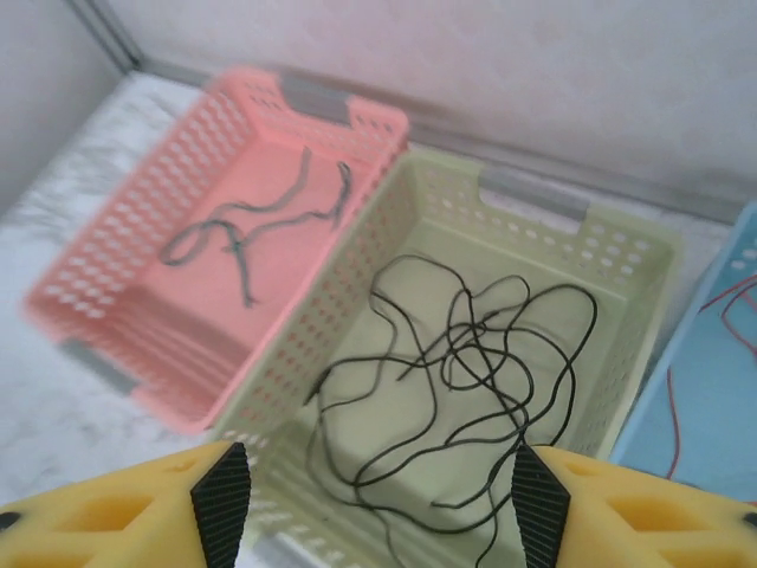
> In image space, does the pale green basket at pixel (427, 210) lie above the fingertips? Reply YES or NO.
YES
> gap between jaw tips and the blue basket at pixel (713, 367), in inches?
13.4 inches
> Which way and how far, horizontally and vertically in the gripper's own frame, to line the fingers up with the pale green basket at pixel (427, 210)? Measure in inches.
right: 1.6 inches, then down: 1.8 inches
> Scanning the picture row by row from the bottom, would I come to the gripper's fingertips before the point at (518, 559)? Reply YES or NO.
NO
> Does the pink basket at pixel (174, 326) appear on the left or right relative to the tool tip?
left
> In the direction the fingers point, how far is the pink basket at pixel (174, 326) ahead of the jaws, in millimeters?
300 millimeters
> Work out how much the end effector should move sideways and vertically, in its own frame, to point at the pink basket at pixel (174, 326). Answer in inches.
left: 7.5 inches, then down: 5.8 inches
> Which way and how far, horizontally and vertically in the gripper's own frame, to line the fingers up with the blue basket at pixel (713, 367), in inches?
right: 9.4 inches, then down: 4.9 inches
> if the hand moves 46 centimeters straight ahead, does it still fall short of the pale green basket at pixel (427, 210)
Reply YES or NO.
NO
